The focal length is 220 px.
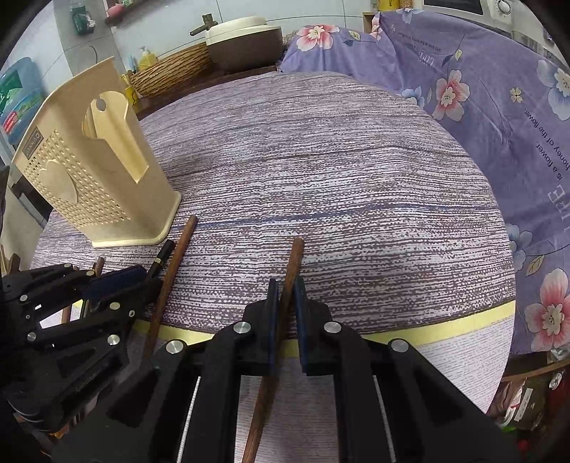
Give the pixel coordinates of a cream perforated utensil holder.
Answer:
[89,178]

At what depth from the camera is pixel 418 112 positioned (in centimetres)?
23.1

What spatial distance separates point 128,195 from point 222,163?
0.11 meters

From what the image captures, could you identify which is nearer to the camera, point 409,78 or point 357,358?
point 357,358

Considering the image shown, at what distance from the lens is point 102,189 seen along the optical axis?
4.56 inches

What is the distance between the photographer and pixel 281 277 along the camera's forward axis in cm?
13.6

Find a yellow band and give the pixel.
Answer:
(445, 331)

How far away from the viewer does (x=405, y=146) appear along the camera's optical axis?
0.19 metres

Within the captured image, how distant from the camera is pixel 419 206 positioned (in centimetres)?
14.5

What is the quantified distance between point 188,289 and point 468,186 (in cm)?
25.7

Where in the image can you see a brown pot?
(242, 39)

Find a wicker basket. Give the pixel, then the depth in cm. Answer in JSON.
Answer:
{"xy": [171, 71], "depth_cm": 52.6}

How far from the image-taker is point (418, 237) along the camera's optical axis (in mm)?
131

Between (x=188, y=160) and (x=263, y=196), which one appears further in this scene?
(x=188, y=160)

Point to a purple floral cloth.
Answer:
(481, 89)

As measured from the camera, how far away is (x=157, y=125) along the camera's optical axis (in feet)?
1.21

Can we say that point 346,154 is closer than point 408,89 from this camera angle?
Yes

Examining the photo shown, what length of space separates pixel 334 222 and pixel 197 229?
0.362 ft

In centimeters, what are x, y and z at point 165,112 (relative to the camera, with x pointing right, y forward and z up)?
(-29.8, 42.3, 29.0)

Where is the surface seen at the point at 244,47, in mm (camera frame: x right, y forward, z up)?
(-121, 467, 532)

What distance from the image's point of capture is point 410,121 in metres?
0.22

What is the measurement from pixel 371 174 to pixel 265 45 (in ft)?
1.99
